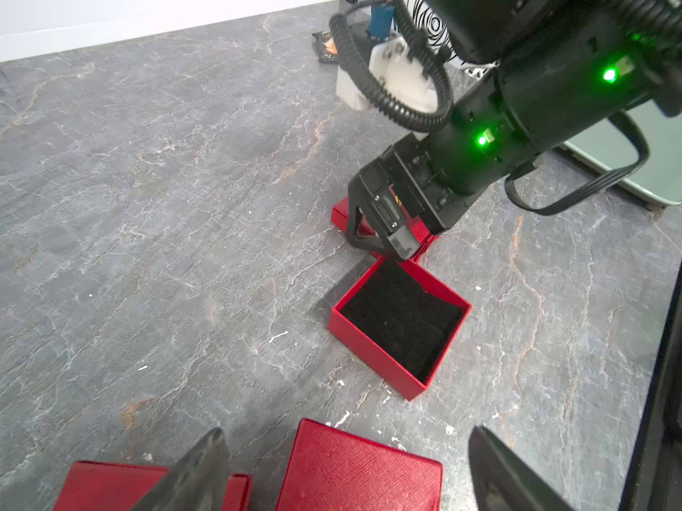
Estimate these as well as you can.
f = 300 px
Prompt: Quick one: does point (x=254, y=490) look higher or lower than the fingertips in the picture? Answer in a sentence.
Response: In the picture, point (x=254, y=490) appears lower than the fingertips.

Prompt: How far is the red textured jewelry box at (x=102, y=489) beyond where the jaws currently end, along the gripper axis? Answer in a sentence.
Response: The forward offset of the red textured jewelry box at (x=102, y=489) from the gripper's fingertips along the tool axis is 2 centimetres.

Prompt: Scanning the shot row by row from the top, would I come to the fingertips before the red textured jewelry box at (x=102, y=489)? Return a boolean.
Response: True.

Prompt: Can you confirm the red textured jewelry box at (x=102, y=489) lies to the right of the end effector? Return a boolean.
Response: false

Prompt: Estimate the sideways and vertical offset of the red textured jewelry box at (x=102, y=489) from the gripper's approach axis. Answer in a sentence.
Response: The alignment correction needed for the red textured jewelry box at (x=102, y=489) in gripper coordinates is 12 centimetres to the left and 6 centimetres down.

